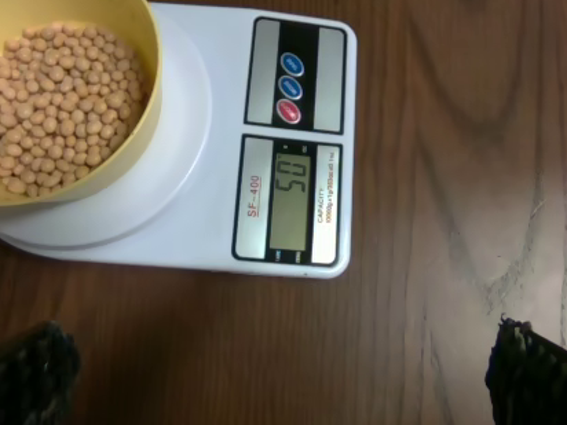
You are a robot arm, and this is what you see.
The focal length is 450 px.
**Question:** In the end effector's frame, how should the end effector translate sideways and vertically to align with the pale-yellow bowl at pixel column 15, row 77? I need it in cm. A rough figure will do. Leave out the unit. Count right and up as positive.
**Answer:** -14, 3

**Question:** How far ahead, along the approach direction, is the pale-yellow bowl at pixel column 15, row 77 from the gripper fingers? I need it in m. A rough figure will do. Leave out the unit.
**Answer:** 0.15

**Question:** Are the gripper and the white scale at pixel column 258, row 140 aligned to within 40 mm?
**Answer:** Yep

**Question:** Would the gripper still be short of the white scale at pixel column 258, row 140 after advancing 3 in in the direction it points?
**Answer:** Yep

